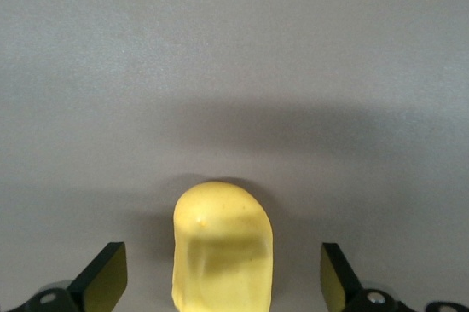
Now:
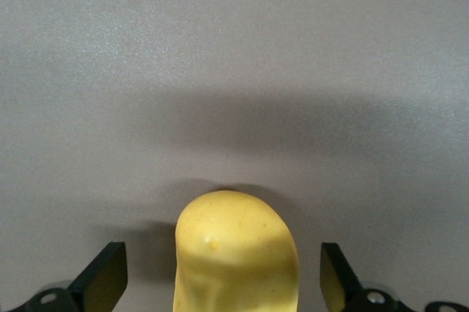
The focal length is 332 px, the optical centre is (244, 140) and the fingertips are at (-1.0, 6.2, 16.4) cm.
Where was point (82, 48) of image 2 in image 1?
[96, 67]
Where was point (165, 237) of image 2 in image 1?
[165, 220]
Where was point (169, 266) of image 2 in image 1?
[169, 245]
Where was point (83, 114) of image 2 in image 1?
[97, 121]
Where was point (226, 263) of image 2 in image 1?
[213, 239]
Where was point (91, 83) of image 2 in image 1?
[104, 96]
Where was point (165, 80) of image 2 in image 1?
[165, 92]
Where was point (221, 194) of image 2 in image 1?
[209, 184]
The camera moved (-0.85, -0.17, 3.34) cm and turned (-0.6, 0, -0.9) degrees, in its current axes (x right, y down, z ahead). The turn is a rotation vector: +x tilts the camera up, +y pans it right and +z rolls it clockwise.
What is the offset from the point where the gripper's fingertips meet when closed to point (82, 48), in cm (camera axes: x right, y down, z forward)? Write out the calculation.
Match in image 1: (96, 67)
Lens distortion: small
Without the rotation = (96, 67) rotated by (0.6, 0, 0.9) degrees = (97, 61)
Disparity in x = 97 - 82 = 15 px
Pixels from centre = 97 - 244 = -147 px
Depth = (focal length * move right - pixels from centre * move ahead) / disparity = (332 * (-0.85) - (-147) * 3.34) / 15 = (-282.2 - (-490.98)) / 15 = 208.78 / 15 = 13.9 cm
Right of the camera = (x - centre x) * depth / focal length = (82 - 244) * 13.9 / 332 = -6.8 cm
Down from the camera = (y - centre y) * depth / focal length = (48 - 140) * 13.9 / 332 = -3.9 cm
From the fingertips = (right, down, depth) - fingertips = (-6.8, -3.9, 13.9) - (-1.0, 6.2, 16.4) = (-5.8, -10.1, -2.5) cm
If I closed now, would that point be between the fingertips? no
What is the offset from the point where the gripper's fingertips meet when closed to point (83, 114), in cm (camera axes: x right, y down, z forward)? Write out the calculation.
Match in image 1: (97, 121)
Lens distortion: small
Without the rotation = (97, 121) rotated by (0.6, 0, 0.9) degrees = (97, 115)
Disparity in x = 97 - 83 = 14 px
Pixels from centre = 97 - 244 = -147 px
Depth = (focal length * move right - pixels from centre * move ahead) / disparity = (332 * (-0.85) - (-147) * 3.34) / 14 = (-282.2 - (-490.98)) / 14 = 208.78 / 14 = 14.9 cm
Right of the camera = (x - centre x) * depth / focal length = (83 - 244) * 14.9 / 332 = -7.2 cm
Down from the camera = (y - centre y) * depth / focal length = (114 - 140) * 14.9 / 332 = -1.2 cm
From the fingertips = (right, down, depth) - fingertips = (-7.2, -1.2, 14.9) - (-1.0, 6.2, 16.4) = (-6.2, -7.4, -1.5) cm
If I closed now, would that point be between the fingertips? no
